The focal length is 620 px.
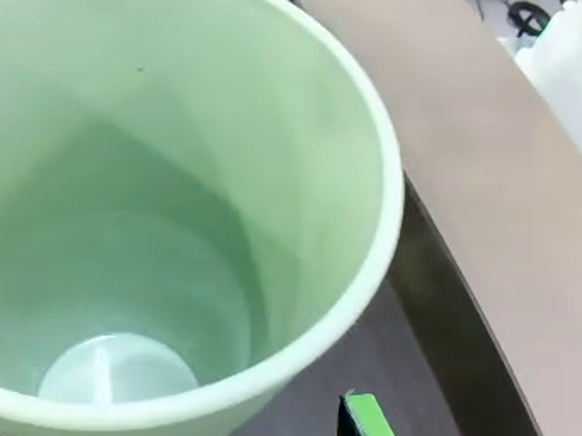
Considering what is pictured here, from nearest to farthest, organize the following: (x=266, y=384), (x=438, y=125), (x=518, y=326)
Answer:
(x=266, y=384) < (x=518, y=326) < (x=438, y=125)

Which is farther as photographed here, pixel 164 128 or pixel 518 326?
pixel 518 326

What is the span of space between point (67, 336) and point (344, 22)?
0.282 m

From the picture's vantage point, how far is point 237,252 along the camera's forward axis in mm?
152

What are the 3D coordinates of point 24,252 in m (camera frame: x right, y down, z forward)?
(-0.069, 0.009, 0.149)

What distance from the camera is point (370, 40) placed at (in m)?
0.381

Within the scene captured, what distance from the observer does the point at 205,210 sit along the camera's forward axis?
150 mm

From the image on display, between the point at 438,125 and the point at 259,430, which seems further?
the point at 438,125

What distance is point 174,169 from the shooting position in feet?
0.475

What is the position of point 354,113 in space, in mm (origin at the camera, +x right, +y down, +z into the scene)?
(11, -18, 108)

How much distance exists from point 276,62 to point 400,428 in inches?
6.86

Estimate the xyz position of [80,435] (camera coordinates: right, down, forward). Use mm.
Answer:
(-26, 27, 70)

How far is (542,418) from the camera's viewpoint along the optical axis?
0.260m

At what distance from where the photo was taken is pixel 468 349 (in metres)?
0.249

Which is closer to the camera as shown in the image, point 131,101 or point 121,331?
point 131,101

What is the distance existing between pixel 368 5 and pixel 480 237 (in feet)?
0.606

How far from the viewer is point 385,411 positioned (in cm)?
24.2

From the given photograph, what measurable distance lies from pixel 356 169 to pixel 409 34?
1.035 ft

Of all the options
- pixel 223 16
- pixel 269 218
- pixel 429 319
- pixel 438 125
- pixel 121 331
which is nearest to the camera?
pixel 223 16

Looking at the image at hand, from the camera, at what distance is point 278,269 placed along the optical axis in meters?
0.141

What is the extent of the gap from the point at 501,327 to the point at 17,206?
0.227 m

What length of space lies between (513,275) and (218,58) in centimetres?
22.8

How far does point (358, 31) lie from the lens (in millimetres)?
383
